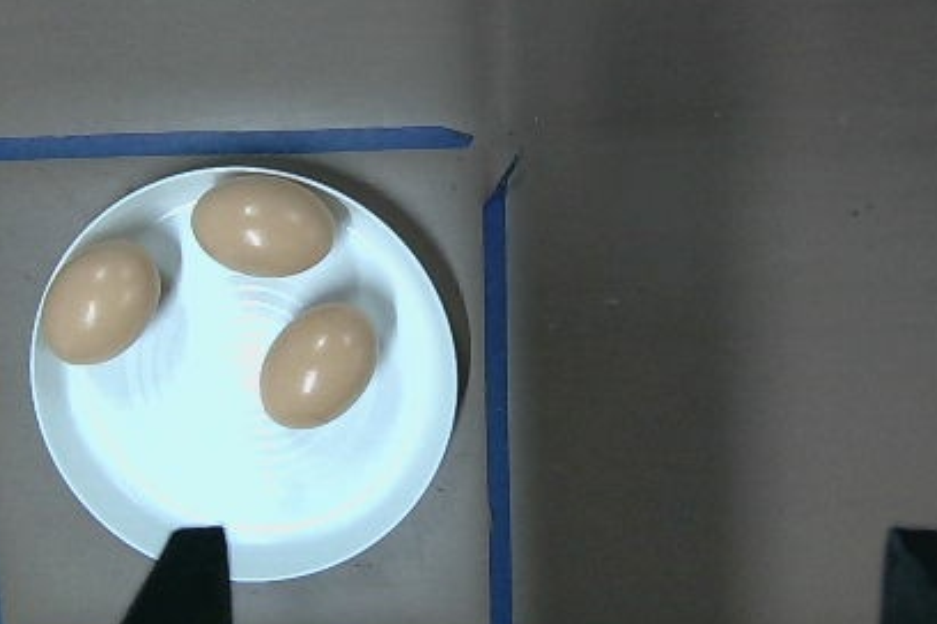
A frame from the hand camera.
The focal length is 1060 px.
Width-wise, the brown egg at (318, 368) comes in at 2.2 inches.
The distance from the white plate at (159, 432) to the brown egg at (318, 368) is 3.7 inches.
